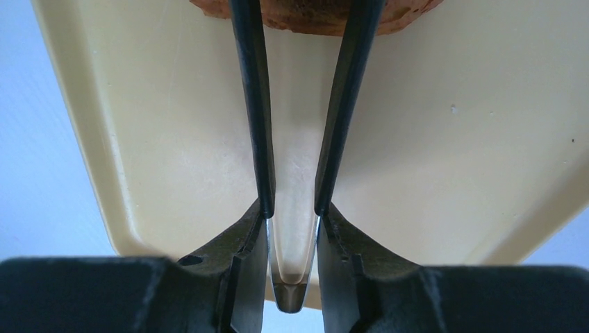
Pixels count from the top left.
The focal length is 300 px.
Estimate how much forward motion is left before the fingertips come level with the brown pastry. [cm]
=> Around 1.5 centimetres forward.
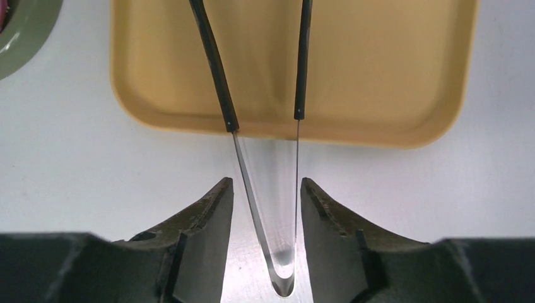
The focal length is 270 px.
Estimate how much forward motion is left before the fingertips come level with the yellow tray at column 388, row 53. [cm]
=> Around 8.0 centimetres forward.
